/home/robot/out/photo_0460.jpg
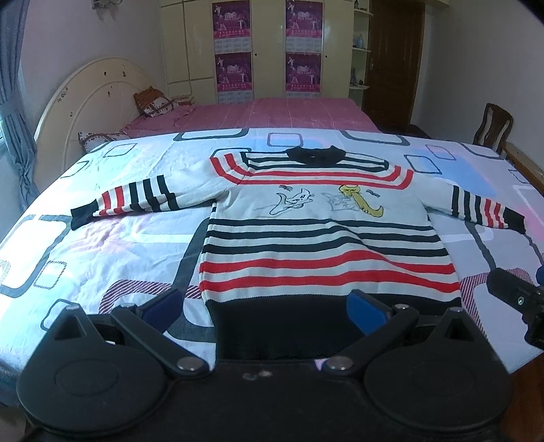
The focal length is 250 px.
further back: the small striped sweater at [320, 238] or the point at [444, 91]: point at [444, 91]
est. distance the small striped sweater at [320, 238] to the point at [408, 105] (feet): 11.9
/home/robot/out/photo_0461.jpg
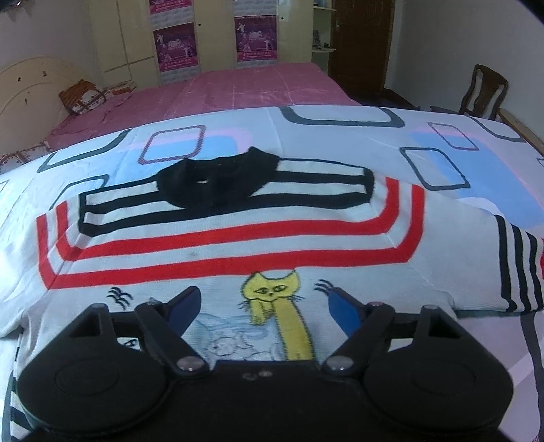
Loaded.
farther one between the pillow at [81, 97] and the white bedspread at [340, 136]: pillow
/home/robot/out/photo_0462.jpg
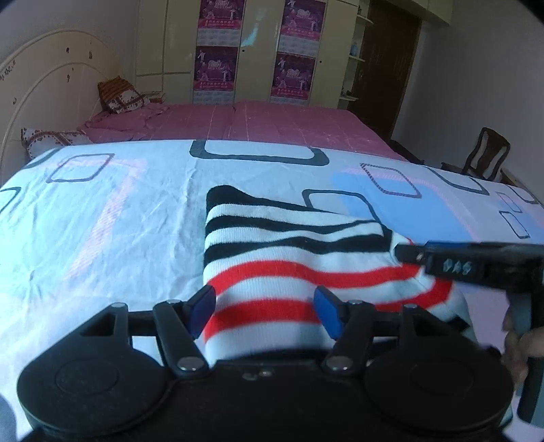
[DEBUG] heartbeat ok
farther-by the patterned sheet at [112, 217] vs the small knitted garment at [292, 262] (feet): 0.2
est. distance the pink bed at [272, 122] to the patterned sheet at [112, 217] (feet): 4.0
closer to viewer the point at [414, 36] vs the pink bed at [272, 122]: pink bed at [272, 122]
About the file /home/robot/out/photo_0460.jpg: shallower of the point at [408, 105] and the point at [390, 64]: point at [390, 64]
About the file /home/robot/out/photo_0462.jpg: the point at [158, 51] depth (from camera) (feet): 5.5
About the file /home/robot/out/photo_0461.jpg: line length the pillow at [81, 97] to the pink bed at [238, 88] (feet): 3.9
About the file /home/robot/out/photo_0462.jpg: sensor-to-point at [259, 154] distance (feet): 1.4
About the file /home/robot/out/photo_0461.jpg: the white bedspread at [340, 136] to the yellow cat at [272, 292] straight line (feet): 1.0
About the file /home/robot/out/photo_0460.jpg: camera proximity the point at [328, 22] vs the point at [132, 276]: point at [132, 276]
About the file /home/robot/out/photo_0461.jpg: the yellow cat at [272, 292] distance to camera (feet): 0.7
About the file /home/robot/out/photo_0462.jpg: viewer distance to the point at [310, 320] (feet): 0.5
